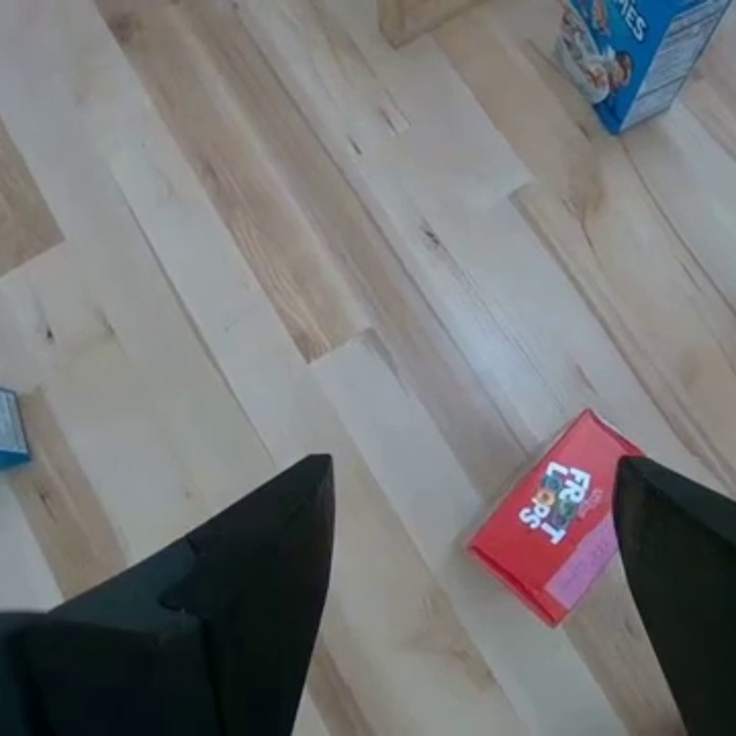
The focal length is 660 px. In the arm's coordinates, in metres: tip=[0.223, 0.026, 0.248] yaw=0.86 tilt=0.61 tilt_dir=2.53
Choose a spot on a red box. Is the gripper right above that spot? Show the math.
Red box: pixel (542, 542)
Where the gripper would land: (469, 525)
Error right in the picture ≈ 0.026 m
Error up in the picture ≈ -0.010 m
Picture right, in the arm's axes = (cos(yaw), sin(yaw)) = (cos(0.86), sin(0.86)) = (0.652, 0.758)
Picture up, in the arm's axes = (-sin(yaw), cos(yaw)) = (-0.758, 0.652)
Move = error right × picture right + error up × picture up = 0.026 × (0.652, 0.758) + (-0.010) × (-0.758, 0.652) = (0.025, 0.013) m
Goal = tip + move = (0.223, 0.026) + (0.025, 0.013) = (0.248, 0.039) m
Length of the move = √(0.025² + 0.013²) = 0.028 m
Lined up (within 0.02 m)? 0.028 ≥ 0.02, so no
